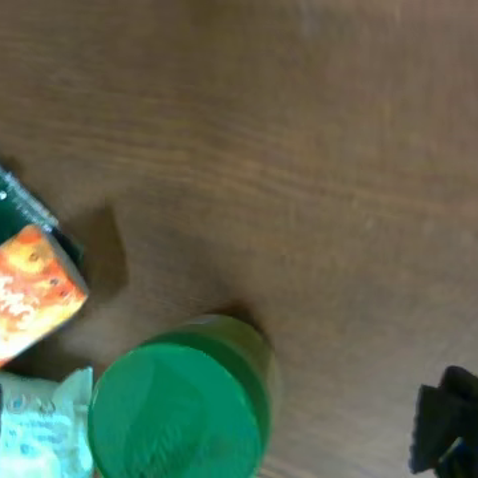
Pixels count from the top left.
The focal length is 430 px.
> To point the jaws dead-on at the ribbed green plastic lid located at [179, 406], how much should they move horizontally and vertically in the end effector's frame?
2 millimeters left, 47 millimeters down.
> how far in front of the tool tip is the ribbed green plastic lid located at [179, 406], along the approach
About 42 millimeters.
